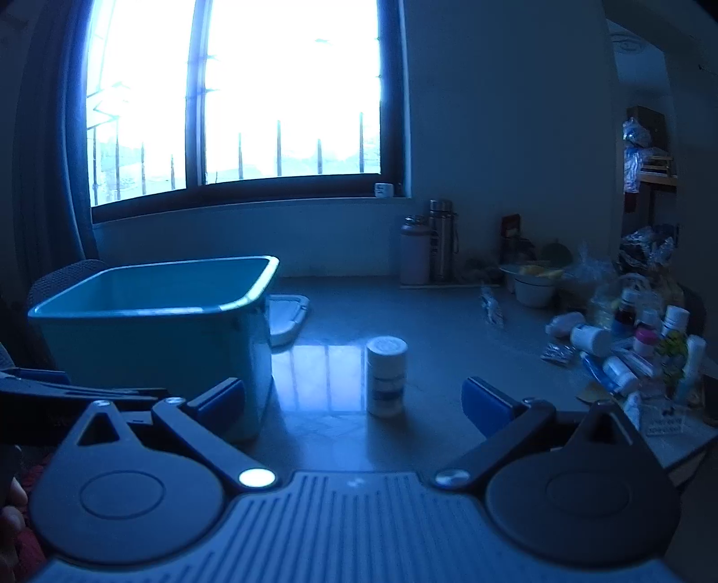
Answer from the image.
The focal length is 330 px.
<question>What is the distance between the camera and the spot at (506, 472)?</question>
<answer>About 54 mm.</answer>
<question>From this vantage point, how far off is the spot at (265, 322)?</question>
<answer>About 408 mm.</answer>
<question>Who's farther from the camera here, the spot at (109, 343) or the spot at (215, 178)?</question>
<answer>The spot at (215, 178).</answer>
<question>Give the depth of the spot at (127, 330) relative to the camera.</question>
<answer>About 266 mm.</answer>
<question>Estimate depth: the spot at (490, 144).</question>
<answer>About 892 mm.</answer>
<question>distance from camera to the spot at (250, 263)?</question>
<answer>About 462 mm.</answer>
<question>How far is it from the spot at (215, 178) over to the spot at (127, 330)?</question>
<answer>About 995 mm.</answer>
